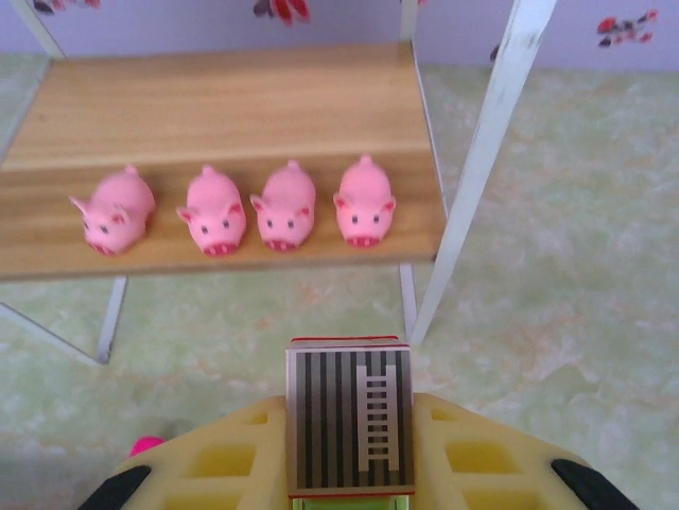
Work out how far the spot at (218, 56) is from the camera's viewpoint.
a: 32.6 centimeters
b: 61.3 centimeters

a

So how far away from us is the spot at (424, 223) in this picture?
a: 58.2 centimeters
b: 24.0 centimeters
c: 37.4 centimeters
d: 15.4 centimeters

b

From the camera, how far is the spot at (594, 296)?
a: 85.0 centimeters
b: 38.8 centimeters

b

What distance separates the spot at (280, 252) from the camera?
a: 23.3 centimeters
b: 33.7 centimeters

a

How far back from the lens is the spot at (572, 185)?
a: 21.0 centimeters
b: 45.4 centimeters
c: 4.5 centimeters
d: 9.7 centimeters

b

Has the spot at (514, 322) got more than 70 centimeters of space between it and the camera?
a: Yes
b: No

b

What distance separates the spot at (179, 336) from the camera?
a: 384.0 centimeters
b: 82.1 centimeters
c: 38.0 centimeters
d: 177.6 centimeters

c

